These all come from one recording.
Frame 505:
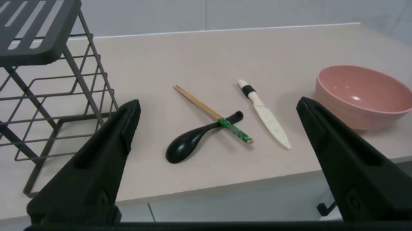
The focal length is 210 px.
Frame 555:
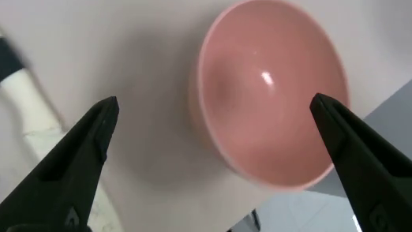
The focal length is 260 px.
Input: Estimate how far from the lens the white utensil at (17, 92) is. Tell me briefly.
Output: Approximately 17.9 centimetres.
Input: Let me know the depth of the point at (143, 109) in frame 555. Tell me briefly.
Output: The depth is 23.1 centimetres.
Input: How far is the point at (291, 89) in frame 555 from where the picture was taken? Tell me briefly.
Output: Approximately 26.7 centimetres.
